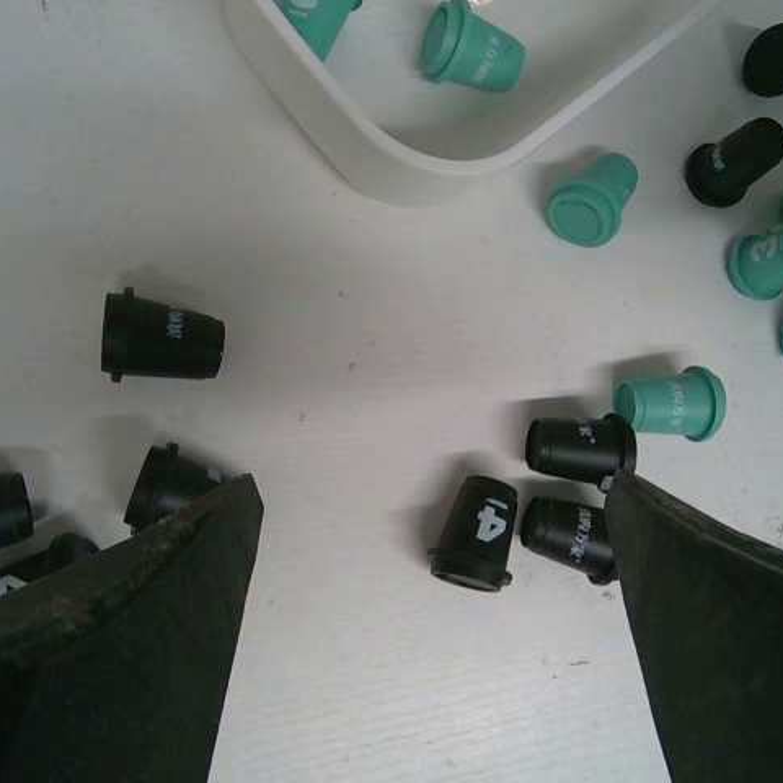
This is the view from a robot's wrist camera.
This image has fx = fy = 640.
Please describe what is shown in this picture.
Small black and teal cup-shaped pieces lie scattered on a pale surface, with a white container holding further teal pieces at the top and two dark gripper fingers extending in from the lower corners.
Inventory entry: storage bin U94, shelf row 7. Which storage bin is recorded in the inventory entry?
The recorded storage bin is U94.
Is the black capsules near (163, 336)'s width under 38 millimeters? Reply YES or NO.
YES
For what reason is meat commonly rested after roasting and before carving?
Resting allows the meat to retain more of its juices when it is carved.
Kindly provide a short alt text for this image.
Black and teal cup-shaped pieces on a white surface beside a white container.
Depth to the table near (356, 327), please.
286 millimeters
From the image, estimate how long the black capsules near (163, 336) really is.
43 millimeters
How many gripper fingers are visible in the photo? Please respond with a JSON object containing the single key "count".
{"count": 2}
